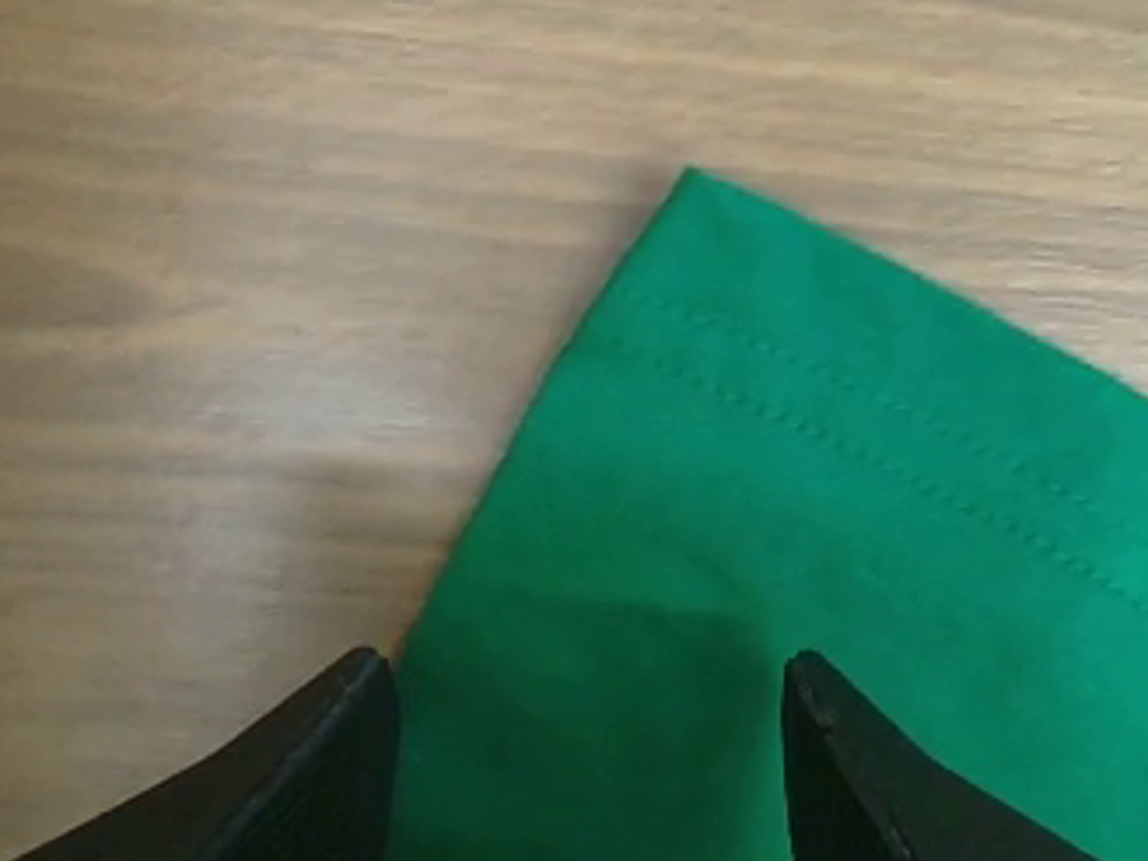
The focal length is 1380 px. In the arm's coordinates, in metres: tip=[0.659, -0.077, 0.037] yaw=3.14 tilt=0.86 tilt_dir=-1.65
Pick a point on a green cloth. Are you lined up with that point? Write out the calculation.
Green cloth: pixel (782, 453)
Going straight down, the gripper lands at: (577, 669)
Offset right in the picture ~ 0.023 m
Offset up in the picture ~ 0.024 m
Picture right, in the arm's axes = (cos(yaw), sin(yaw)) = (cos(3.14), sin(3.14)) = (-1.000, 0.002)
Picture up, in the arm's axes = (-sin(yaw), cos(yaw)) = (-0.002, -1.000)
Move = offset right * picture right + offset up * picture up = 0.023 * (-1.000, 0.002) + 0.024 * (-0.002, -1.000) = (-0.023, -0.024) m
Target = tip + move = (0.659, -0.077) + (-0.023, -0.024) = (0.636, -0.101) m
Length of the move = sqrt((-0.023)**2 + (-0.024)**2) = 0.033 m
Lined up (within 0.02 m)? 0.033 >= 0.02, so no
